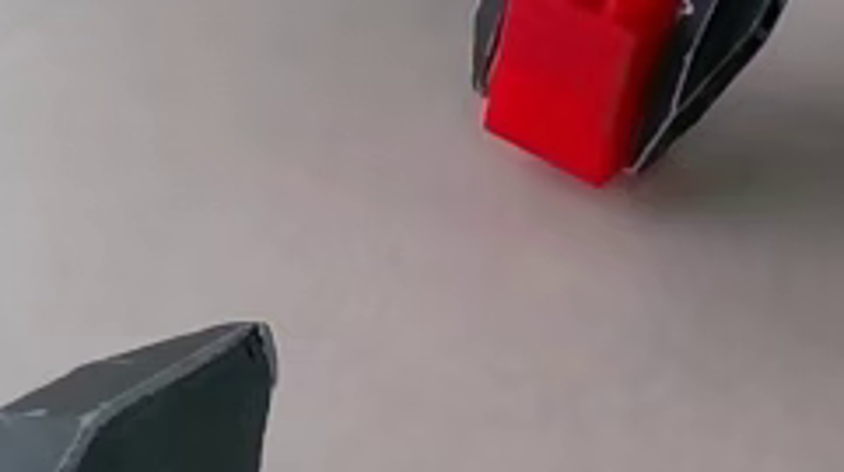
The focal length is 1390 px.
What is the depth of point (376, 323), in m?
0.27
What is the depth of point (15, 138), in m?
0.31
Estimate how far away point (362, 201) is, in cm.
29.6
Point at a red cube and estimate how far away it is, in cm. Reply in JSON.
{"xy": [590, 64], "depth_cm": 28.4}
